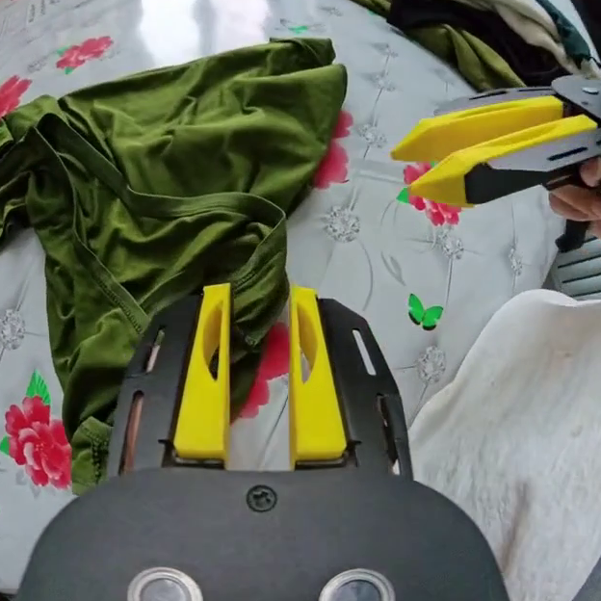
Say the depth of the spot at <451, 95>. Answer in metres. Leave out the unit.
0.364

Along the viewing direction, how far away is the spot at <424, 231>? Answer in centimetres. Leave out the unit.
27.3

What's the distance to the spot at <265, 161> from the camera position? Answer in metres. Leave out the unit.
0.217

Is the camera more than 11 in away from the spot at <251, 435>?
no

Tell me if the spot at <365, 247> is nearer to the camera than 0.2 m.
no

